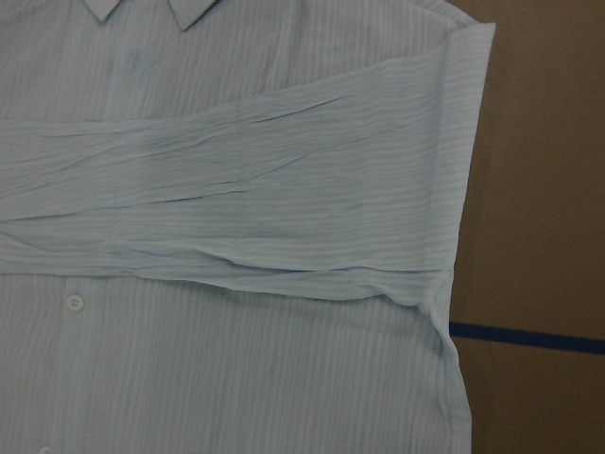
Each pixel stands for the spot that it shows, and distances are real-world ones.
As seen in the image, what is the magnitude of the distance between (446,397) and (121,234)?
0.828 feet

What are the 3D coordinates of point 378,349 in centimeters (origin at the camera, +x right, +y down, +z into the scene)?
(5.1, 8.4, 29.8)

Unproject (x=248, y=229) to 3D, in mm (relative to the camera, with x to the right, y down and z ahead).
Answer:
(-40, 3, 314)

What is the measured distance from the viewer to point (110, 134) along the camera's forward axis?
0.33 meters

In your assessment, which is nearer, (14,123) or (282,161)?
(282,161)

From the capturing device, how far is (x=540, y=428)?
0.937 feet

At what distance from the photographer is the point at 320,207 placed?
31.2 cm

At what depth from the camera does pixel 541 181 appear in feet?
1.00

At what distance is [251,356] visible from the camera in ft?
1.00

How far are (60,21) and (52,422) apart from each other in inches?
12.02

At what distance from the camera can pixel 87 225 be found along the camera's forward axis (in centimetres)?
32.2

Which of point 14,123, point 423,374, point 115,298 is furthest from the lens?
point 14,123

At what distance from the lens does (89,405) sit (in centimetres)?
30.8

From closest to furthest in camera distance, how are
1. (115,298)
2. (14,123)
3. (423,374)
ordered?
(423,374)
(115,298)
(14,123)

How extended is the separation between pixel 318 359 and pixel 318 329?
0.067 feet

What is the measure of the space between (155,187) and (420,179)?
0.19 meters

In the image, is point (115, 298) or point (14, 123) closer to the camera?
point (115, 298)

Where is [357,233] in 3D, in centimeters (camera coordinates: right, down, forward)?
(3.8, 0.5, 30.7)

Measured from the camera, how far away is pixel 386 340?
298 mm

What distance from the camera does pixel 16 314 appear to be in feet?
1.05

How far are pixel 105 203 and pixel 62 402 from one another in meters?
0.14

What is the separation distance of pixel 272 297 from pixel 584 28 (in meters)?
0.29

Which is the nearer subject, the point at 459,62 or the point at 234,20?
the point at 459,62
